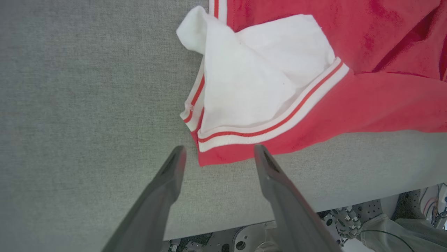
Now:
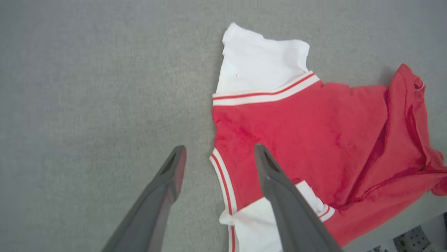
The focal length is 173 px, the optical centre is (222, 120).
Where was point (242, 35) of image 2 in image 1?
out of view
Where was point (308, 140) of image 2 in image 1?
[359, 87]
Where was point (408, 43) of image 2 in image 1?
out of view
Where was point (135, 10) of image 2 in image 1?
out of view
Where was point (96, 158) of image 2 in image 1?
[95, 14]
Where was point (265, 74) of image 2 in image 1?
out of view
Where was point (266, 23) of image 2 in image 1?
out of view
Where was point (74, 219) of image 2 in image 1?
[50, 88]
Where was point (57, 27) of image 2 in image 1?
out of view
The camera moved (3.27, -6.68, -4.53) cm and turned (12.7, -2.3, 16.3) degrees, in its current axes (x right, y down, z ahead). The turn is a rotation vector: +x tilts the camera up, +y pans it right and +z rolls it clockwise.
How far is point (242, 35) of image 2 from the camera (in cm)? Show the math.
In image 1: out of view, so can't triangulate
Estimated depth: about 24.9 cm
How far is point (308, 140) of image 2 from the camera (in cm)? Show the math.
In image 1: (359, 87)
Lens distortion: small
With the camera's turn undone = (359, 87) rotated by (-12.7, 2.3, -16.3) degrees = (355, 87)
Disparity in y = 87 - 140 = -53 px
Pixels from centre = 87 - 120 = -33 px
Depth = (focal length * move down - pixels from centre * move ahead) / disparity = (173 * (-6.68) - (-33) * (-4.53)) / (-53) = (-1155.64 - 149.49) / (-53) = -1305.13 / (-53) = 24.6 cm
